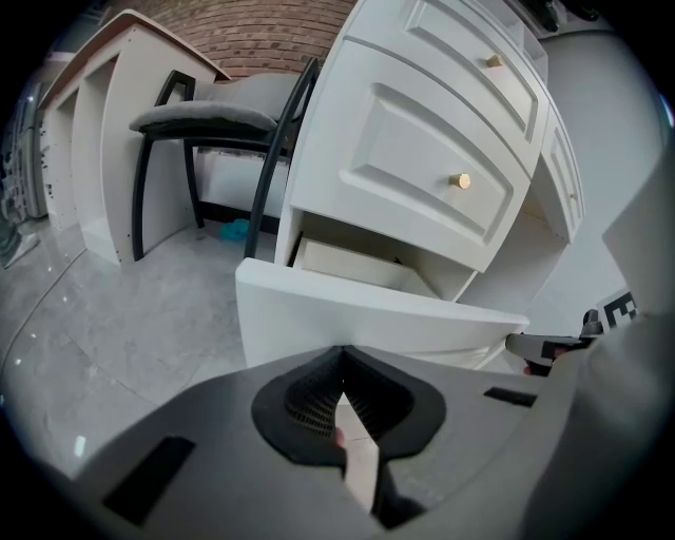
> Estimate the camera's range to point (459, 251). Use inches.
9.2 inches
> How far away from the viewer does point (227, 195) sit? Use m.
0.665 metres
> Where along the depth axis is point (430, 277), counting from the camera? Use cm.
39.9 centimetres
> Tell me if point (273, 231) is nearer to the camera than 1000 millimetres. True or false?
True
